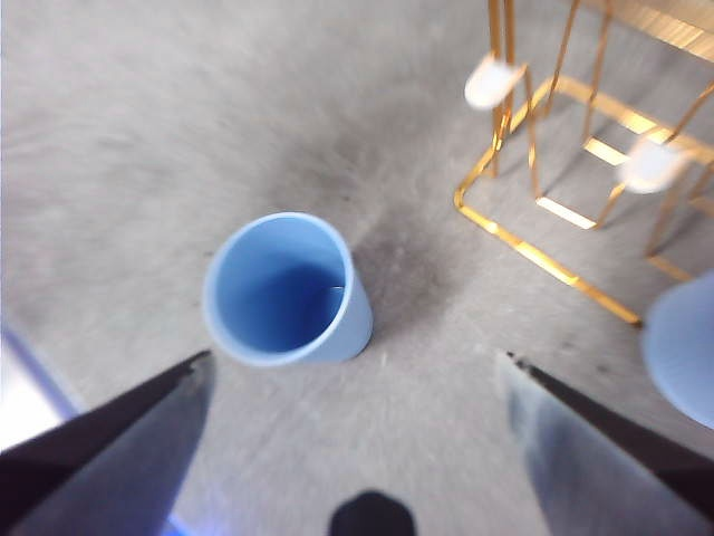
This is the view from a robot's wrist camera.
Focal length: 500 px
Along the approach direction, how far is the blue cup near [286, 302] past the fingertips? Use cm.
19.9 cm
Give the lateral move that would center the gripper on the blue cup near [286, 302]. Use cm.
left 5.4 cm
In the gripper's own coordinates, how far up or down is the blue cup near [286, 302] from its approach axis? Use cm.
down 7.6 cm
